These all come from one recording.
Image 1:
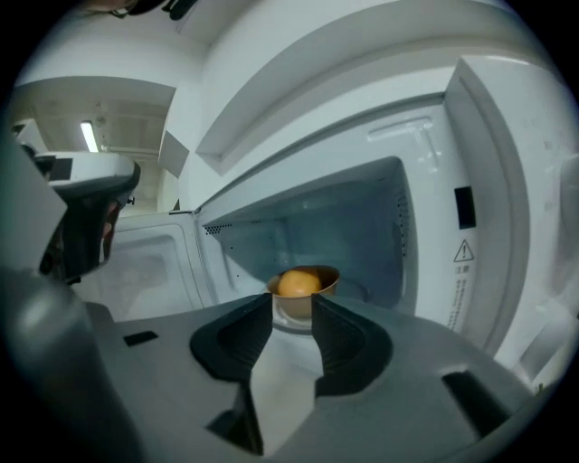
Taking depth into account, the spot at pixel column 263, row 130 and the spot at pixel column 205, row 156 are 430 mm apart.
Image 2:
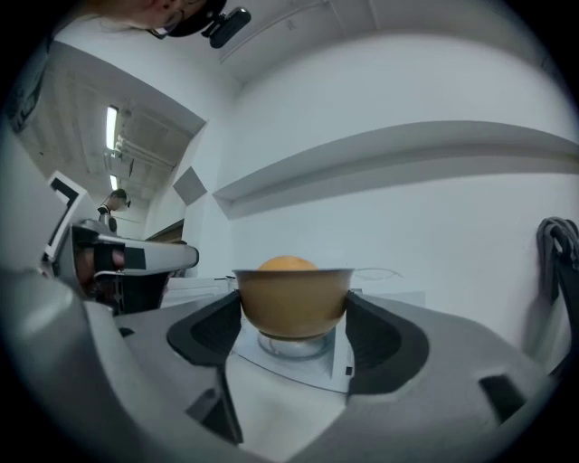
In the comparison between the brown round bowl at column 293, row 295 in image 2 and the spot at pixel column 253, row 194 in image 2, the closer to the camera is the brown round bowl at column 293, row 295 in image 2.
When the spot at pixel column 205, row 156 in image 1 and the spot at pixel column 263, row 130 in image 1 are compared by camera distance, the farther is the spot at pixel column 205, row 156 in image 1.
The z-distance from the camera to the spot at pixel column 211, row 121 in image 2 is 832 mm.
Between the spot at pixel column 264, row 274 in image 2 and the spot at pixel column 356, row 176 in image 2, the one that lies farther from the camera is the spot at pixel column 356, row 176 in image 2.
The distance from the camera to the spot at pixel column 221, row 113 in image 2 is 1004 mm.
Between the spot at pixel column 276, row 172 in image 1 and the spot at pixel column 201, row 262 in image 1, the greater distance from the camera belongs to the spot at pixel column 201, row 262 in image 1.
